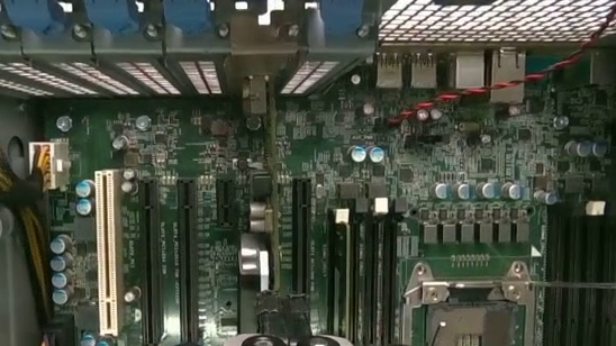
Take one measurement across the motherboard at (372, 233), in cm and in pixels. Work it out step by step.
True size: about 30.5 cm
Opposite edges: (53, 238), (606, 231)
Size in the image = sqrt((606 - 53)^2 + (238 - 231)^2) = 553 px
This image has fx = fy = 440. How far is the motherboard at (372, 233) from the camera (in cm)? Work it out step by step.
Depth = focal length * true size / size in the image = 440 * 30.5 / 553 = 24.3 cm
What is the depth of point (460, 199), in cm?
24.5
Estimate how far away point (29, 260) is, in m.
0.227
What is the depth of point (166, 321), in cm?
24.4
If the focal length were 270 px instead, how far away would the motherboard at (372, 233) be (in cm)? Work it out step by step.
Depth = focal length * true size / size in the image = 270 * 30.5 / 553 = 14.9 cm
